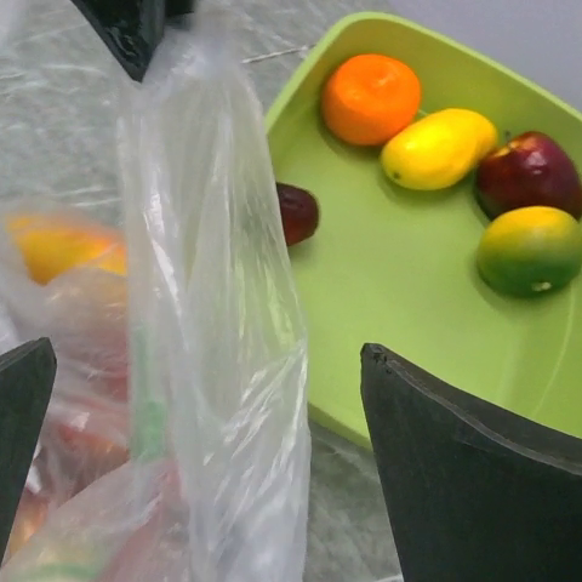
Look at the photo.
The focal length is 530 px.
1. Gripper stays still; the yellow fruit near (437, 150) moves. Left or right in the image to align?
left
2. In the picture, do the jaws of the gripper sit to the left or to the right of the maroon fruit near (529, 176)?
left
